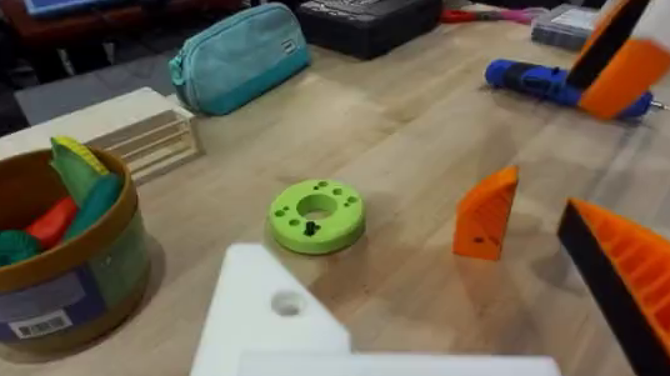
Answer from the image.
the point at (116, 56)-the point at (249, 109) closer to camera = point at (249, 109)
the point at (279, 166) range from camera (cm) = 51.2
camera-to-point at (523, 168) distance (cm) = 49.3
